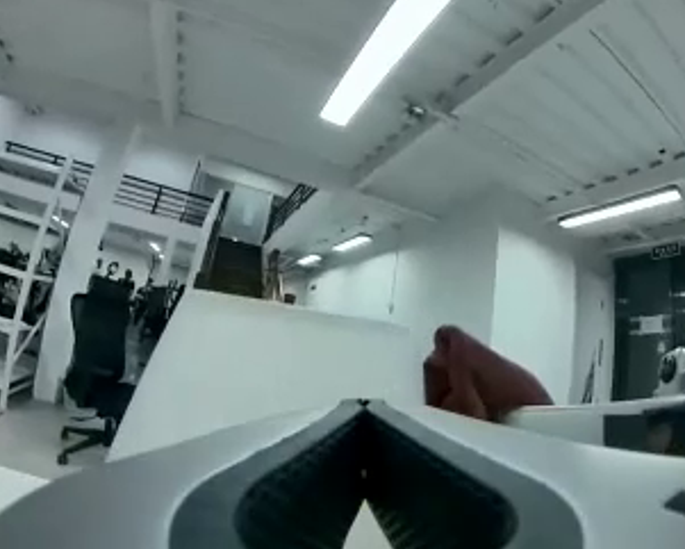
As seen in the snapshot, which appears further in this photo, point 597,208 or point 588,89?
point 597,208

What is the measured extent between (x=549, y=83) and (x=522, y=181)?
4.552 feet

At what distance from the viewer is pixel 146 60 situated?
2.342 metres

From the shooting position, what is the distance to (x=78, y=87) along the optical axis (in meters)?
2.651

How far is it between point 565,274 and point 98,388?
4462mm

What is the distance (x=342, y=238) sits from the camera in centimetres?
520.9

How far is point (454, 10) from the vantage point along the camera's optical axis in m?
1.551

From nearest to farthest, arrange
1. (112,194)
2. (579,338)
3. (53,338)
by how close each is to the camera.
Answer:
(53,338)
(112,194)
(579,338)

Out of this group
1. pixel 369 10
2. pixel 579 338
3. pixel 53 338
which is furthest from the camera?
pixel 579 338

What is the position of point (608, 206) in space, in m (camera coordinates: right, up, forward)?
(2.357, 0.561, 2.524)

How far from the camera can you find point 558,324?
134.27 inches

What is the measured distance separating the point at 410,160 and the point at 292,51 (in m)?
1.576

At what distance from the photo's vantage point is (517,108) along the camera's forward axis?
2.218 m

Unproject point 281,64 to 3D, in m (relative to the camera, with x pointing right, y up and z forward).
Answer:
(-0.472, 1.551, 2.262)

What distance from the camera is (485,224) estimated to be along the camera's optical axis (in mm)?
3390

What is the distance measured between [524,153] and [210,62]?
278.4cm

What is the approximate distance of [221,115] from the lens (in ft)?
9.972

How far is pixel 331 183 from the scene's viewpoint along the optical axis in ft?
11.815

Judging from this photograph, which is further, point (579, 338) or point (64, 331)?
point (579, 338)

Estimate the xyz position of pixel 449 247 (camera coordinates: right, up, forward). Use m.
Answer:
(1.233, 0.305, 3.835)

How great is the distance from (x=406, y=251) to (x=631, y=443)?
180.61 inches

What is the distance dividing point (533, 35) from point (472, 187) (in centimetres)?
210.1

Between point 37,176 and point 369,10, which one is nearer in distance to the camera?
point 369,10
